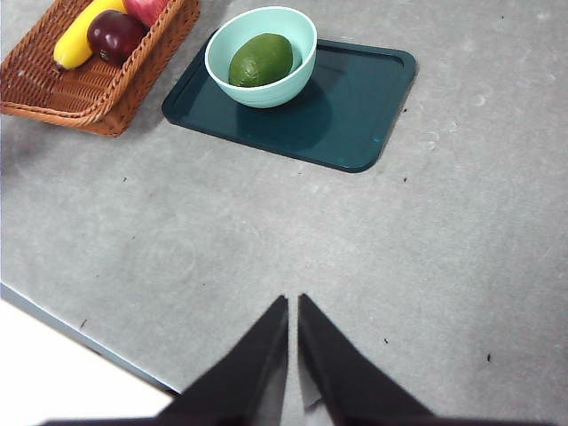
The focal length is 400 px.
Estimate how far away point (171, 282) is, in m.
0.38
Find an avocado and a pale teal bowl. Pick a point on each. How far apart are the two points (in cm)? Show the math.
Avocado: pixel (262, 59), depth ≈ 41.3 cm
Pale teal bowl: pixel (267, 89), depth ≈ 39.0 cm
Gap in the image plane ≈ 3.8 cm
Depth gap = 41.3 − 39.0 = 2.3 cm
Distance = √(gap in the image plane² + depth gap²) = √(3.8² + 2.3²) = 4.4 cm
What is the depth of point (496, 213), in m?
0.35
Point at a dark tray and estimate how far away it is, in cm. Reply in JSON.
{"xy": [355, 106], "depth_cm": 42.6}
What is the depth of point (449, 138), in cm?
39.1
